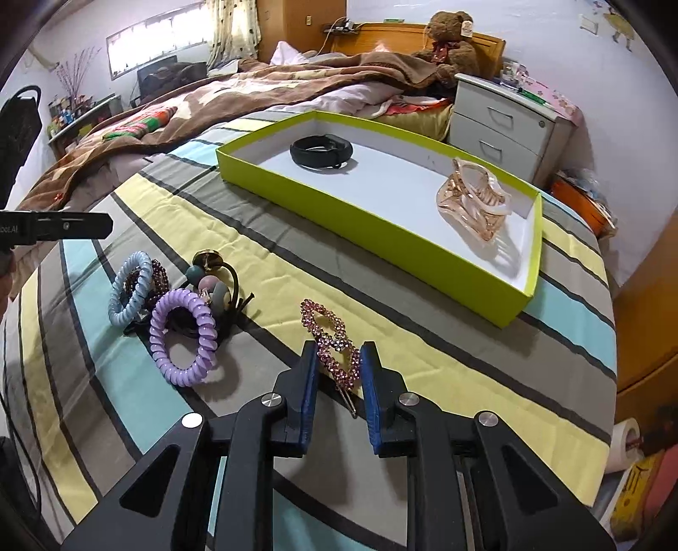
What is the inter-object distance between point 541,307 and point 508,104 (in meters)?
0.849

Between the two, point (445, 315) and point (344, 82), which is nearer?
point (445, 315)

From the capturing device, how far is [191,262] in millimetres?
166

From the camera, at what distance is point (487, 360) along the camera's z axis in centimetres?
12.3

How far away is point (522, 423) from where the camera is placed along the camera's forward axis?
3.87 inches

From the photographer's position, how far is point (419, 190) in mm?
215

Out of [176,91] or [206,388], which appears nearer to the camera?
[206,388]

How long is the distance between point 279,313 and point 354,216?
7.2 centimetres

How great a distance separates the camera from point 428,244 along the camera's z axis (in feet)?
0.429

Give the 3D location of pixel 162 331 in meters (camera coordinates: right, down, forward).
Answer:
(-0.101, 0.027, 0.125)

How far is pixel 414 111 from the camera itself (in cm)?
76.4

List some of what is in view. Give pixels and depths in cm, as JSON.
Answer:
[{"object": "striped cloth", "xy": [254, 262], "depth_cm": 16.5}, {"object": "pink rhinestone hair clip", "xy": [331, 340], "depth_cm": 12.9}]

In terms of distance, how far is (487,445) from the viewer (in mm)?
54

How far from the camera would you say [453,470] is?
0.158ft

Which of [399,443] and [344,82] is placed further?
[344,82]

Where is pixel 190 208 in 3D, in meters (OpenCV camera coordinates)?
(-0.135, -0.070, 0.205)

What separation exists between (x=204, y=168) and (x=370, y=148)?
19.3 cm

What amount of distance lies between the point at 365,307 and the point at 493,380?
0.274 feet
